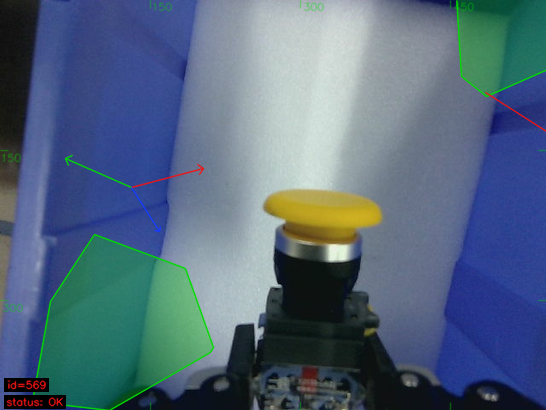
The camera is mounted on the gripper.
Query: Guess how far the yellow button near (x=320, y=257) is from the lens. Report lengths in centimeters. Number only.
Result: 13.4
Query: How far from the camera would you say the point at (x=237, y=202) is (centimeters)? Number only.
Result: 23.4
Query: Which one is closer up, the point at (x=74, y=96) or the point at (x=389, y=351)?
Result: point at (x=74, y=96)
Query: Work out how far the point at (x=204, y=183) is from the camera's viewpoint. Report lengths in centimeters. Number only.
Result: 23.5
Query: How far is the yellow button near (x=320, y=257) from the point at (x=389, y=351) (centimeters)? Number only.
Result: 13.4
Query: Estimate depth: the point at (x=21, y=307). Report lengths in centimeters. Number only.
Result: 13.1
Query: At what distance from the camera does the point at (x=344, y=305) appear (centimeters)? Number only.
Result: 14.6
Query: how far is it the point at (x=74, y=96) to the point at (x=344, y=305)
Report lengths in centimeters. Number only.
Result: 11.9
